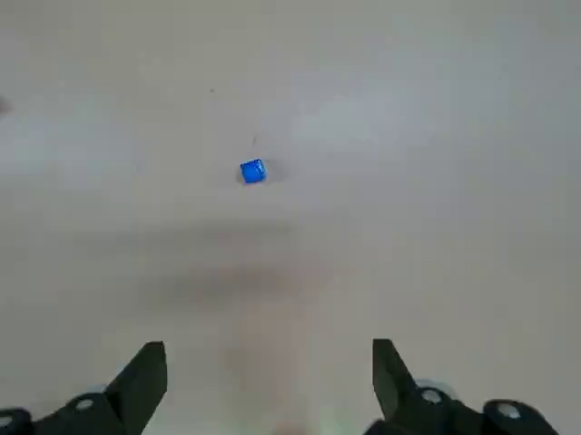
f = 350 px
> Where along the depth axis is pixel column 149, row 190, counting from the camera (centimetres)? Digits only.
58.3
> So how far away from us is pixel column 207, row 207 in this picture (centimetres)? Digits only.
58.7
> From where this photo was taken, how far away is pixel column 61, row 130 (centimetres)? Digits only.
57.0
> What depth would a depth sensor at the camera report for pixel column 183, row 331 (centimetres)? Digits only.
62.1
